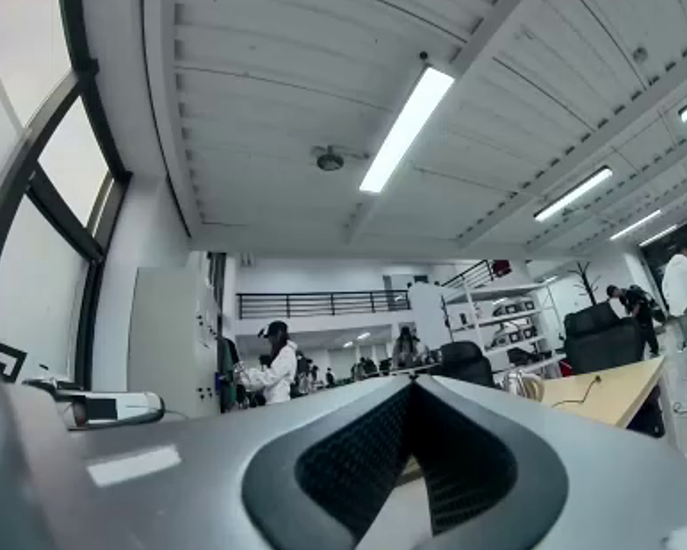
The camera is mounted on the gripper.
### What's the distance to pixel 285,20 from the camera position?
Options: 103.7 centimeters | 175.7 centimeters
103.7 centimeters

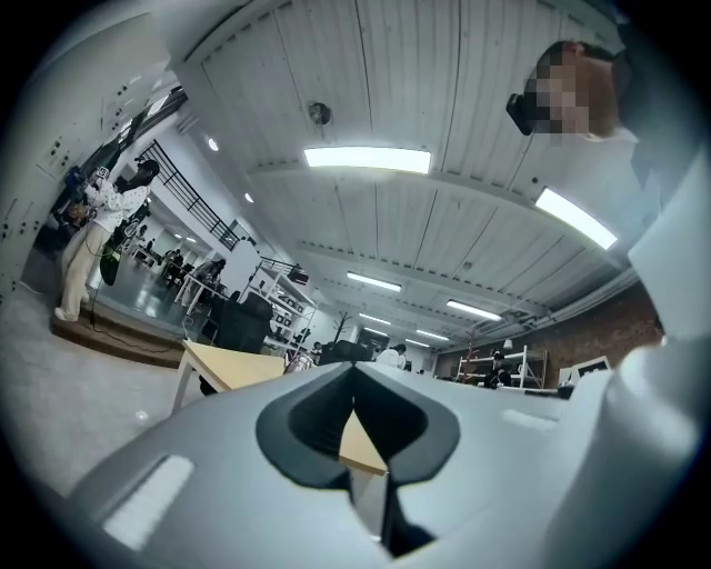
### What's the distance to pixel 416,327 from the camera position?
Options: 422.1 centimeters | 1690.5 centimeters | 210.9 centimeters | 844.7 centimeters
422.1 centimeters

